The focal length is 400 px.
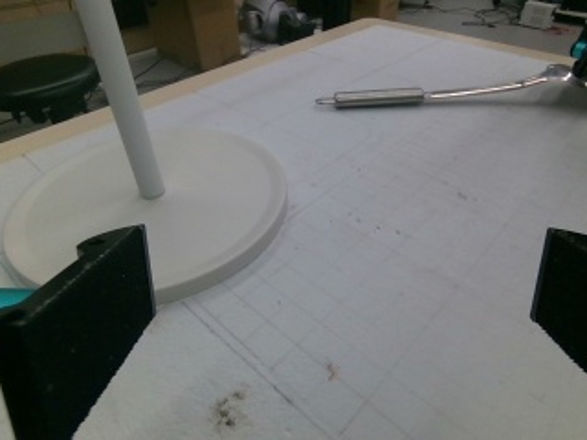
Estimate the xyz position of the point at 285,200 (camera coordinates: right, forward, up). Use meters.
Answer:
(-0.006, 0.307, 0.015)

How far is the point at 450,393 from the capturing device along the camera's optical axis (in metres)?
0.199

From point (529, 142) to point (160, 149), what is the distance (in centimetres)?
35.4

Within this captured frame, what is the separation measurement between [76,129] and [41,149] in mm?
44

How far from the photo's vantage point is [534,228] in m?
0.290

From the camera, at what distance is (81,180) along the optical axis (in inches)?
13.00

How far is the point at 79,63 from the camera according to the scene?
45.84 inches

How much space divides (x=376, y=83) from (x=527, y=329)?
0.366 metres

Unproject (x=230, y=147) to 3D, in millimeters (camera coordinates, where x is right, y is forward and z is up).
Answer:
(-57, 366, 66)

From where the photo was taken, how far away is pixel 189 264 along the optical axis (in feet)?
0.839

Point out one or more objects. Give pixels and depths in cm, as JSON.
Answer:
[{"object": "utensil", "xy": [391, 96], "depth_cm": 44.1}]

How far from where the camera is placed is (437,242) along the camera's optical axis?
281 mm

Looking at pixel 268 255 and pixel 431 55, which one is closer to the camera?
pixel 268 255

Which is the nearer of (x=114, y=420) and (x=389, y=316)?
(x=114, y=420)

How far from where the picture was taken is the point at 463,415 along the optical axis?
190mm

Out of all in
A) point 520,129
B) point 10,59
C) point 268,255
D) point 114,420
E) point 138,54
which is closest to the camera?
point 114,420

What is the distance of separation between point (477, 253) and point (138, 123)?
0.823 feet

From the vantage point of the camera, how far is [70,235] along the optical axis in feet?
0.918
